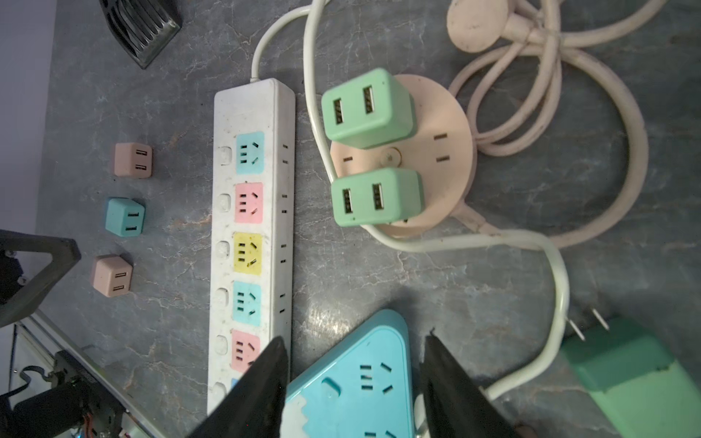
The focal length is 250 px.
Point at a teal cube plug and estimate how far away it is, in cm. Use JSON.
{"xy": [125, 216], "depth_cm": 31.8}
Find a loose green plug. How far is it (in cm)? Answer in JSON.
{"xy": [625, 364], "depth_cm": 12.7}
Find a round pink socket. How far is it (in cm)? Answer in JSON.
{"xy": [451, 181], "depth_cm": 14.9}
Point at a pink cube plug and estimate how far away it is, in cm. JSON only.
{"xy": [132, 159], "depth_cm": 31.1}
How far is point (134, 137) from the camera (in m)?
0.350
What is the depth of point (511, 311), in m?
0.167
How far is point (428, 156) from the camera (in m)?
0.155
